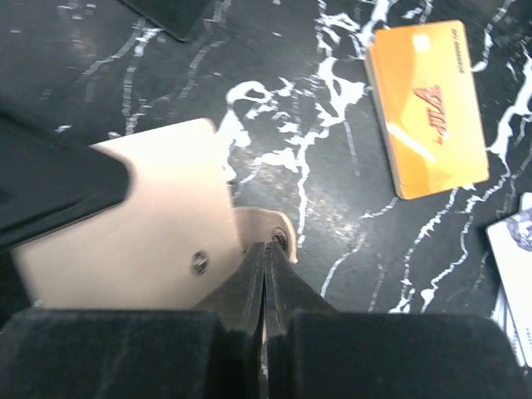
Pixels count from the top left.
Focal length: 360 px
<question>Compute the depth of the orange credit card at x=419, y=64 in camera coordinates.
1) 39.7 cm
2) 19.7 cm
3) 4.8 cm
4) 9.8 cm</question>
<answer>2</answer>
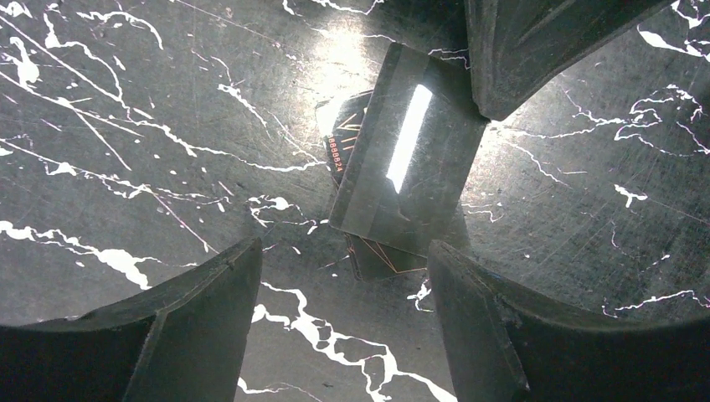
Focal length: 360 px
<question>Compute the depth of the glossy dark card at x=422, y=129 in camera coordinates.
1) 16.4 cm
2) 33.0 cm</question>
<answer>1</answer>
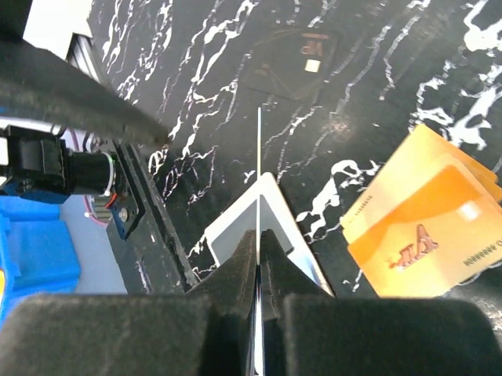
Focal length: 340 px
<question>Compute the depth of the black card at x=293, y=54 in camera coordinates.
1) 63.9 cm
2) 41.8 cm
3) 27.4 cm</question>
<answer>3</answer>
